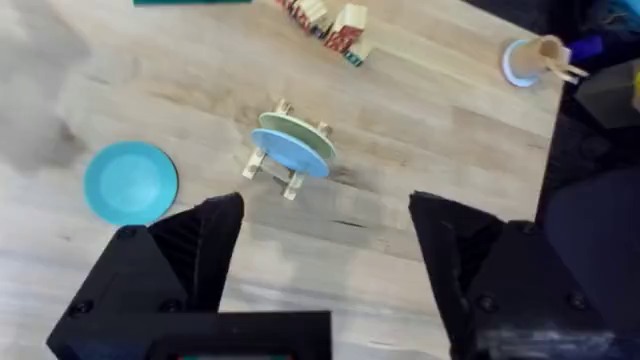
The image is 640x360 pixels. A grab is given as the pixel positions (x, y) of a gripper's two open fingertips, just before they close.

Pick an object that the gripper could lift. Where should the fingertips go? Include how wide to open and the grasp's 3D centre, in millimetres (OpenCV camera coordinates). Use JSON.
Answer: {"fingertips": [[306, 178], [324, 143]], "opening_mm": 51, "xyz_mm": [-12, -18, 472]}

